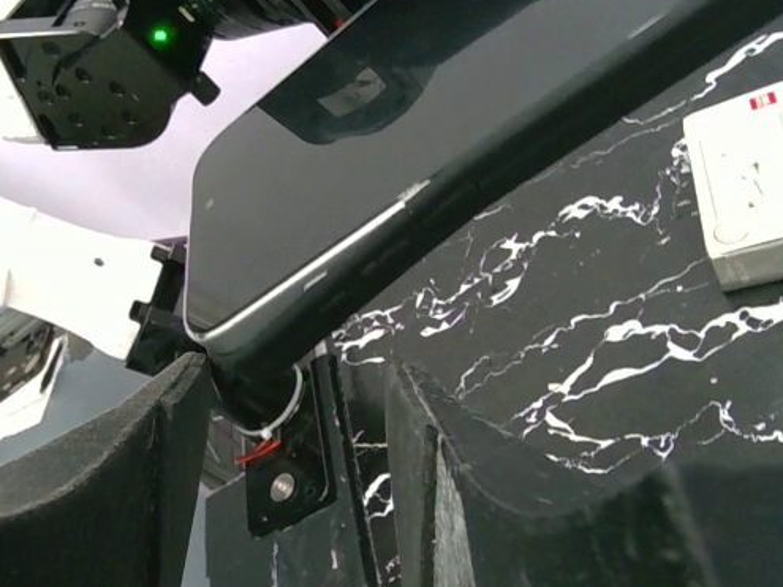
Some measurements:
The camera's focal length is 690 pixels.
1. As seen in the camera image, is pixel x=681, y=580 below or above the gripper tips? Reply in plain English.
In the camera image, pixel x=681, y=580 is below the gripper tips.
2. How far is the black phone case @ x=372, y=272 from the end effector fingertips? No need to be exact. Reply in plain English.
The gap between the jaw tips and the black phone case @ x=372, y=272 is about 4 centimetres.
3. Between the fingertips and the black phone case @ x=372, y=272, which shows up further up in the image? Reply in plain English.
The black phone case @ x=372, y=272 is further up in the image.
